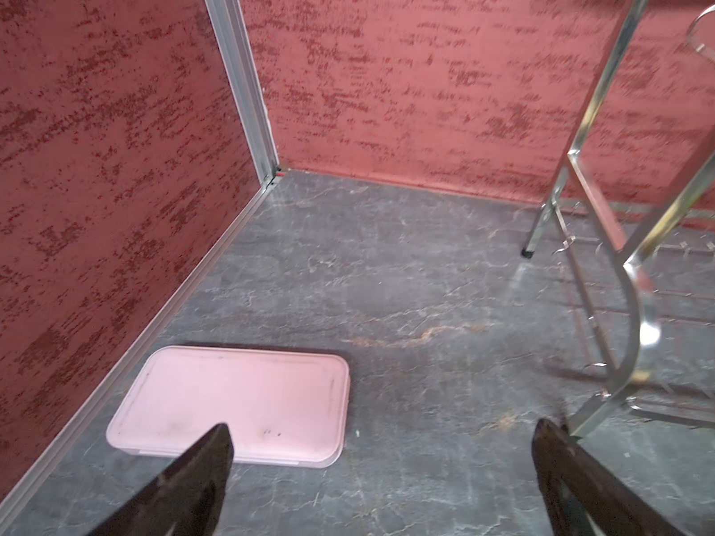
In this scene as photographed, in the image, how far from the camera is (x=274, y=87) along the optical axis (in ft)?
1.739

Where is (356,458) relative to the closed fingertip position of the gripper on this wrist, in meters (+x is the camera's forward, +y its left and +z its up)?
(0.183, 0.007, -0.112)

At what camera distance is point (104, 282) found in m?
0.375

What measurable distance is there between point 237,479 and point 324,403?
94 mm

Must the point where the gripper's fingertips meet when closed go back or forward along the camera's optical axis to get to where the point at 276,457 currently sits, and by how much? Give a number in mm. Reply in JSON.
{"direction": "forward", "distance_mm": 165}

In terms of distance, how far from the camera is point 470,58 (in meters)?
0.407

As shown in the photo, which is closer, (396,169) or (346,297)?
(346,297)

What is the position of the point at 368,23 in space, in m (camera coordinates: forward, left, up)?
(0.418, -0.018, 0.319)

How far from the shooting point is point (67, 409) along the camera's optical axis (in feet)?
1.184

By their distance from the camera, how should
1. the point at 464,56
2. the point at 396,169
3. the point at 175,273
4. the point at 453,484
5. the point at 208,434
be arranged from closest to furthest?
the point at 208,434, the point at 453,484, the point at 464,56, the point at 175,273, the point at 396,169

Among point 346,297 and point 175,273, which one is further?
point 175,273

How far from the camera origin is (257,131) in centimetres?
56.8

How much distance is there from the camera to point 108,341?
0.393 metres

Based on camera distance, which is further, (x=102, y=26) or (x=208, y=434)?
(x=102, y=26)

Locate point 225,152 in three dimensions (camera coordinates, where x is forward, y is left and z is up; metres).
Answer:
(0.526, 0.220, 0.181)

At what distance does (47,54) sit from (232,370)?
31.4 centimetres

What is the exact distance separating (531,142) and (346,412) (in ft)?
1.499

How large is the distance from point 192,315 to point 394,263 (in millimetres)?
263

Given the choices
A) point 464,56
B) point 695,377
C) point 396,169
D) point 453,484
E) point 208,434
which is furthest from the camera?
point 396,169

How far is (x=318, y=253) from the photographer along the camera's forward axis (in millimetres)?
445

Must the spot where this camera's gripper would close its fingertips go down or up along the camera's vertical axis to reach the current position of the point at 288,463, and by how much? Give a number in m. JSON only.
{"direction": "down", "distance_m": 0.104}

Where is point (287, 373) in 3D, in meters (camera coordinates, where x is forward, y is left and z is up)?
(0.300, 0.067, -0.096)

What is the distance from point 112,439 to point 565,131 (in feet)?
2.089

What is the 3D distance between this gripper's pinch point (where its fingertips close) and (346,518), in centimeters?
21.1

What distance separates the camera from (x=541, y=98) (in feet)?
1.348

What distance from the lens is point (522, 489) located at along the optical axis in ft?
0.822

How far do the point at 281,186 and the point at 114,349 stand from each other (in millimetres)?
328
